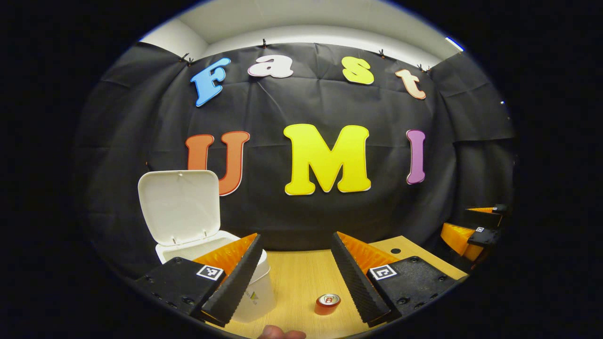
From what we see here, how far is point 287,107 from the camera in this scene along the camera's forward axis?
566 millimetres

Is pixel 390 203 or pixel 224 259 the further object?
pixel 390 203

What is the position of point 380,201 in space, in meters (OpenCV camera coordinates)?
(0.344, 0.135, 0.571)

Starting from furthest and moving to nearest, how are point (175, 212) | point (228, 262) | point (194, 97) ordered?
1. point (194, 97)
2. point (175, 212)
3. point (228, 262)

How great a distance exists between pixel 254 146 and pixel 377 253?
0.552 metres

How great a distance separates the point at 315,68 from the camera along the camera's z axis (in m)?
0.581

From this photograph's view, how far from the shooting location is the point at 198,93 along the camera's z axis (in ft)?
1.775

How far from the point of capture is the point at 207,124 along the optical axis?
0.540m

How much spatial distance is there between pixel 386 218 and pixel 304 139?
54.6 centimetres

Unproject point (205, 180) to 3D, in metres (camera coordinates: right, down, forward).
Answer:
(-0.211, 0.017, 0.289)

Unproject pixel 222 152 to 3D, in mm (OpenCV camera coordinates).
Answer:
(-311, -96, 541)

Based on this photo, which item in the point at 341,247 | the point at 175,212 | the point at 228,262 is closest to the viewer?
the point at 228,262

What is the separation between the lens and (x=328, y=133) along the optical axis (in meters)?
0.567

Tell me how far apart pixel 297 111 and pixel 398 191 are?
0.596 meters

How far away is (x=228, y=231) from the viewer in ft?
1.781

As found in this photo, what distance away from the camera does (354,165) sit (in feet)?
1.850

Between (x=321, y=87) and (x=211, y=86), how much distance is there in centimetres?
55.4

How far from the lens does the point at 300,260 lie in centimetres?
55.2

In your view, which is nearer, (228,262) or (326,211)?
(228,262)

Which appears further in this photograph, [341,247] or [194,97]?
[194,97]

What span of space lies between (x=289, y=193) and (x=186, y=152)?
0.502 m

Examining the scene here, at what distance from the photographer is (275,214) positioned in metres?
0.559

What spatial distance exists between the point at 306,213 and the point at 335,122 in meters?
0.428
